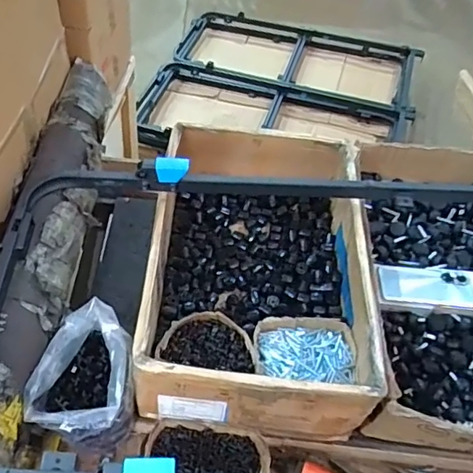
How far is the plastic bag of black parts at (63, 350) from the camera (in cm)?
79.5
